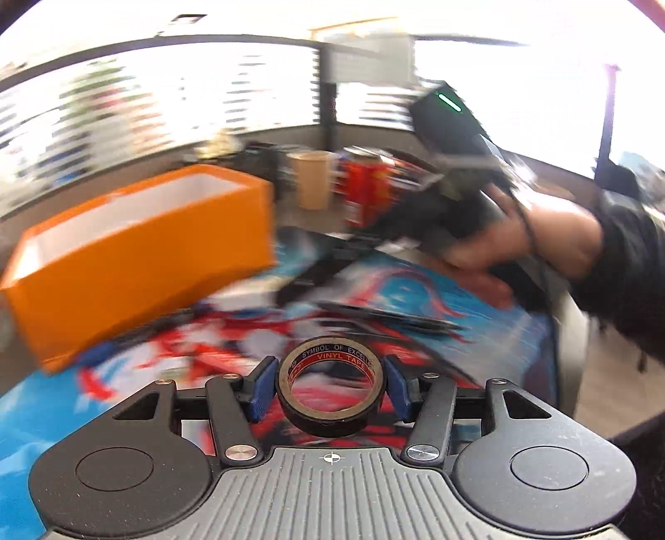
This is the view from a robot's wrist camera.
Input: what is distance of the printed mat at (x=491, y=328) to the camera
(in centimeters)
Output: 27.5 cm
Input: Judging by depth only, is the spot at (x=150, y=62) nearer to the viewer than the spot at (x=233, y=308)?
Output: nope
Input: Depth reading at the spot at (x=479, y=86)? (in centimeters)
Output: 44.4 cm
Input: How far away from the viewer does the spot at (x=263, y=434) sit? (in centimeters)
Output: 19.2 cm
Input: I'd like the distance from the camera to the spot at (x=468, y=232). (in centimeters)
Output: 19.7 cm
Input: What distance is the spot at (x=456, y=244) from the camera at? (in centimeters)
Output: 19.9 cm
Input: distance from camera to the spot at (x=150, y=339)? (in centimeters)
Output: 26.2 cm
